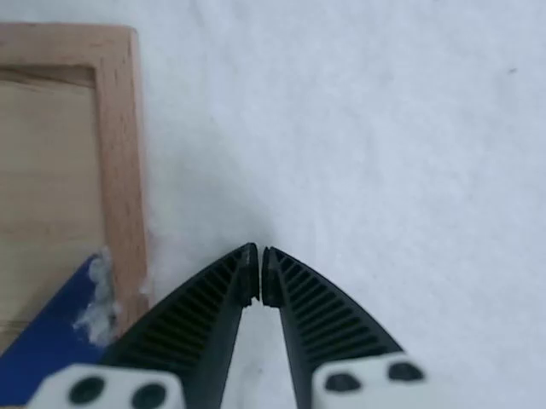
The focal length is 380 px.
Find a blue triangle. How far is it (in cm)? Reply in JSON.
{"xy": [51, 340], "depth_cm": 11.1}
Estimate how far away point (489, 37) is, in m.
0.12
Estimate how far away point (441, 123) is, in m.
0.12
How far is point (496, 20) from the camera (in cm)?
11.5
